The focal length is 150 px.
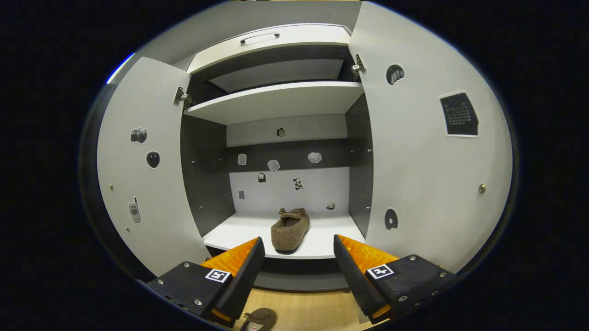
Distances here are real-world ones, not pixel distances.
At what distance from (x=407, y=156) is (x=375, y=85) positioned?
0.165 m

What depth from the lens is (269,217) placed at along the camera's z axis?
576 millimetres

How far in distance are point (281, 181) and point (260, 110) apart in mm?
324

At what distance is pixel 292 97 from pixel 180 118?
339mm

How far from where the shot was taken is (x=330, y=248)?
33.3 centimetres

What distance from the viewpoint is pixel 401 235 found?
0.156 meters

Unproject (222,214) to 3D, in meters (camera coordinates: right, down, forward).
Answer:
(-0.296, 0.208, 0.521)

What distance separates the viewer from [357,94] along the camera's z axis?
32.7 centimetres

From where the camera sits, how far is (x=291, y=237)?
0.328m

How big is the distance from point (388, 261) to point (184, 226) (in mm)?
455

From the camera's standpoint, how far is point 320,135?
0.556m

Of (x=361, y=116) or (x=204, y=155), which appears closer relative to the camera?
(x=361, y=116)

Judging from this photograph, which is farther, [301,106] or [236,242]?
[301,106]

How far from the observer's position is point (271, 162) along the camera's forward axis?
58.4 centimetres

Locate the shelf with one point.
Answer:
(327, 240)

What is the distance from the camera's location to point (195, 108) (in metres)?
0.322

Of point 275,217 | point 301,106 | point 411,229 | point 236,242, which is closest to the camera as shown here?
point 411,229

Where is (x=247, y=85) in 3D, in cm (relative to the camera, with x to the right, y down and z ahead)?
(-21.1, -42.0, 51.9)
